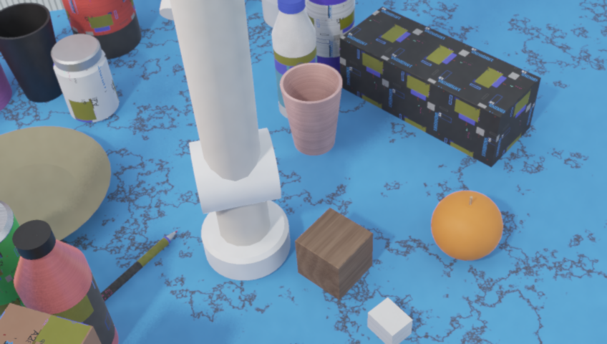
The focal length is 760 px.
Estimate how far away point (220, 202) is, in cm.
68.0
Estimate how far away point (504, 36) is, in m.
1.00
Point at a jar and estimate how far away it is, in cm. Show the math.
Location: (84, 78)
Endpoints: (71, 36), (99, 121)
Apparent span = sqrt((99 - 71)^2 + (121 - 36)^2) = 89 px
True span ≈ 10.5 cm
Distance = focal length * true span / apparent span = 760 * 10.5 / 89 = 89.7 cm
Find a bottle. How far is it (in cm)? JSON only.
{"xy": [59, 280], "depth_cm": 61.2}
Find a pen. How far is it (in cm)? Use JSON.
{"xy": [137, 266], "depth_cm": 76.8}
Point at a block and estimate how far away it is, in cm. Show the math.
Location: (389, 322)
Endpoints: (374, 308), (404, 338)
Apparent span = sqrt((404 - 374)^2 + (338 - 308)^2) = 42 px
True span ≈ 3.8 cm
Distance = focal length * true span / apparent span = 760 * 3.8 / 42 = 68.8 cm
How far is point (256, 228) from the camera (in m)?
0.73
